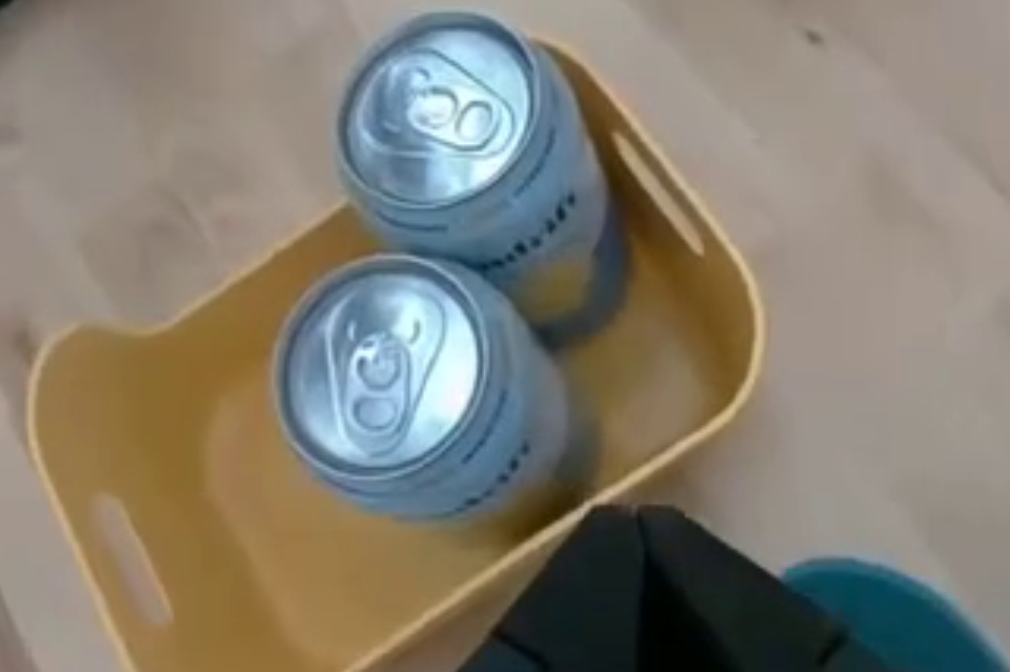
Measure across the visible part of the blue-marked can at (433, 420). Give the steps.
Actual size ~ 6.1 cm
Edge pixels: (429, 518), (440, 262)
Size in pixels = sqrt((440 - 429)**2 + (518 - 262)**2) = 256 px
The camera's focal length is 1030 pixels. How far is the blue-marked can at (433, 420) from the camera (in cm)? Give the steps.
Distance = focal length * actual size / size in pixels = 1030 * 6.1 / 256 = 24.5 cm
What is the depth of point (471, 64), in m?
0.254
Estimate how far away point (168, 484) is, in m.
0.366
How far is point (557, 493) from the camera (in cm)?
29.1
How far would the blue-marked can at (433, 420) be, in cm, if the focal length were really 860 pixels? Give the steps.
Distance = focal length * actual size / size in pixels = 860 * 6.1 / 256 = 20.5 cm
